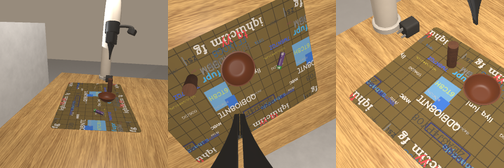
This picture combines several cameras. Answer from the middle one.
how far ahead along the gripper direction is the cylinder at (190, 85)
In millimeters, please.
about 104 mm
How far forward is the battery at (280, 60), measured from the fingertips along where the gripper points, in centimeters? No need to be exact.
about 24 cm
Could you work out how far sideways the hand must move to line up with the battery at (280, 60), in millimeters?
right: 128 mm
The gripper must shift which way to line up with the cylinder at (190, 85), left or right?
left
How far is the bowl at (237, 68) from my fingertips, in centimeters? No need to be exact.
about 21 cm
